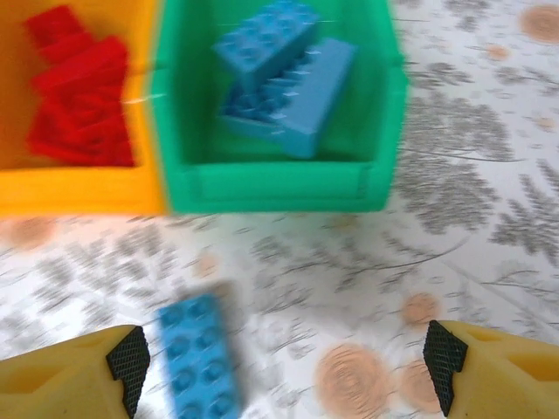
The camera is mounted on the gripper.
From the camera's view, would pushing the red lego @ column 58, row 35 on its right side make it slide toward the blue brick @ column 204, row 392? No
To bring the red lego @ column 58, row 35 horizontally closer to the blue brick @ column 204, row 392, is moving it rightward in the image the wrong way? No
